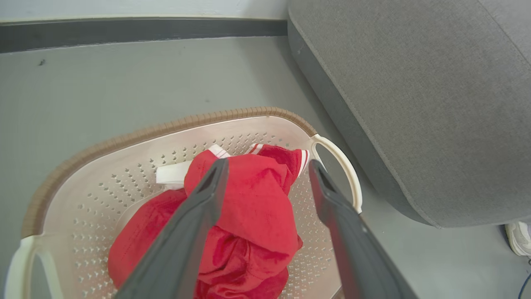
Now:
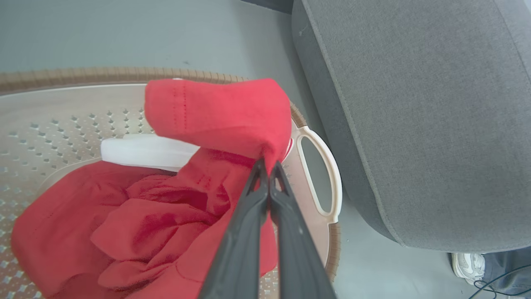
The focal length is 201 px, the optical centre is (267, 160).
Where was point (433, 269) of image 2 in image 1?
[488, 251]
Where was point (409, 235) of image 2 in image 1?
[441, 216]
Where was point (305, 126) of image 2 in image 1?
[316, 134]
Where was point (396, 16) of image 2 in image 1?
[379, 21]
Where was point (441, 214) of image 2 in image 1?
[465, 190]
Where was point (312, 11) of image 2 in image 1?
[305, 31]
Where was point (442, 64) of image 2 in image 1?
[430, 52]
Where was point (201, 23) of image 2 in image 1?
[213, 65]
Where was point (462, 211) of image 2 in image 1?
[485, 183]
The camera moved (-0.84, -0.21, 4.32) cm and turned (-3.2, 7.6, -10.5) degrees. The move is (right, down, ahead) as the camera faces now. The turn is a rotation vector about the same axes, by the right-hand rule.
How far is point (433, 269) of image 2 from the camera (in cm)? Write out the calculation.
Match in image 1: (488, 251)
Lens distortion: too large to triangulate
Estimated depth ≈ 63.6 cm
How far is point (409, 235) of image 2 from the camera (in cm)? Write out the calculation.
Match in image 1: (441, 216)
Lens distortion: too large to triangulate
Estimated depth ≈ 32.0 cm
